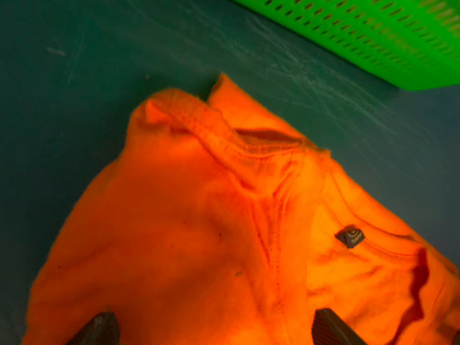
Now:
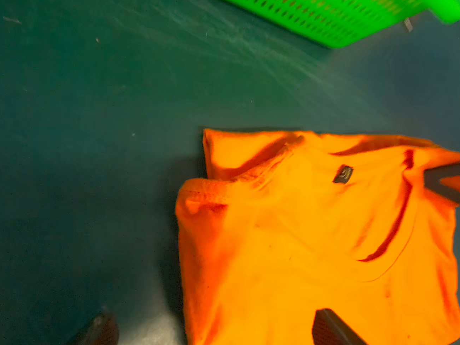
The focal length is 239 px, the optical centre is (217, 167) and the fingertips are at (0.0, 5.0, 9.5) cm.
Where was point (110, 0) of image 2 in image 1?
[167, 29]
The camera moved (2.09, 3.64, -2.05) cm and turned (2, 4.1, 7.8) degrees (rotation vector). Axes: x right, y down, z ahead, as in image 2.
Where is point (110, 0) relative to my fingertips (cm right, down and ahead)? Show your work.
Same point in image 1: (167, 29)
Lens distortion: small
With the camera's turn undone = (167, 29) rotated by (-2, -4.1, -7.8) degrees = (132, 46)
Disparity in y = 46 − 0 = 46 px
Pixels from centre = 46 − 167 = -121 px
Depth = (focal length × move down − pixels from centre × move ahead) ÷ disparity = (239 × 3.64 − (-121) × (-2.05)) ÷ 46 = (869.96 − 248.05) ÷ 46 = 621.91 ÷ 46 = 13.5 cm
Right of the camera ≈ -6.1 cm
Down from the camera ≈ -8.9 cm
Offset = (right, down, depth) − fingertips = (-6.1, -8.9, 13.5) − (0.0, 5.0, 9.5) = (-6.1, -13.9, 4.0) cm
Between the fingers? no
